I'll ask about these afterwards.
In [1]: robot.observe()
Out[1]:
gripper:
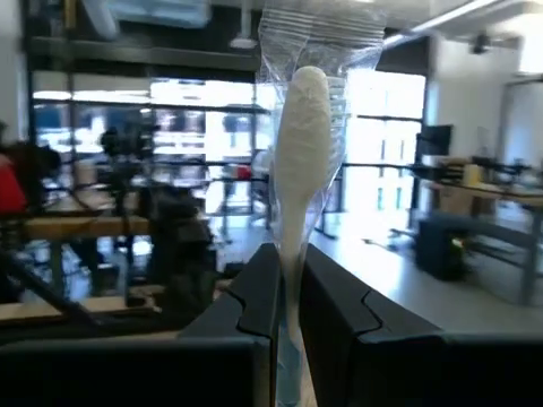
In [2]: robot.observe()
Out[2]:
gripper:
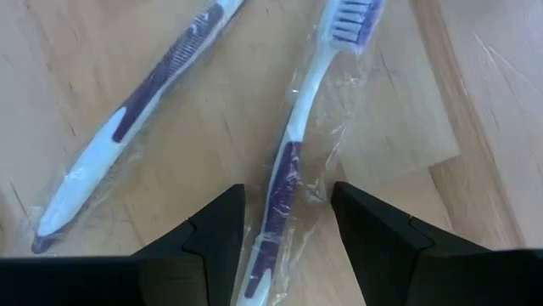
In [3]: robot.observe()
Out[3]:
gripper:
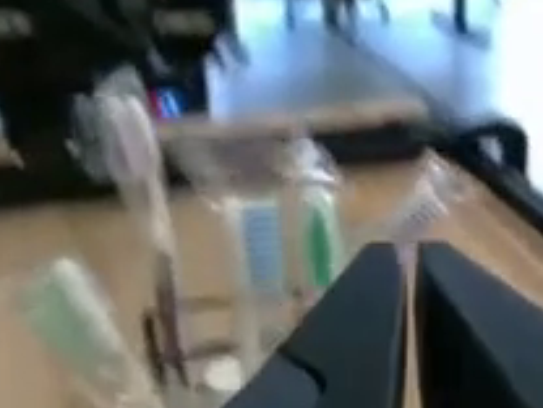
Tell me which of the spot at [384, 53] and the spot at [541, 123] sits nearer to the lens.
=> spot at [541, 123]
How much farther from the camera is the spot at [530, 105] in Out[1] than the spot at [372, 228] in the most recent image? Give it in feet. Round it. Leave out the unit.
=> 11
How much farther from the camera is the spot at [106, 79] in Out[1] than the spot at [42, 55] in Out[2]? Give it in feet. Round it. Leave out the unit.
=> 13
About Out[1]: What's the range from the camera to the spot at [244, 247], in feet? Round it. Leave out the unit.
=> 12
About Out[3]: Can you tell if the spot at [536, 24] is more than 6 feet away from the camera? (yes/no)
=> Yes
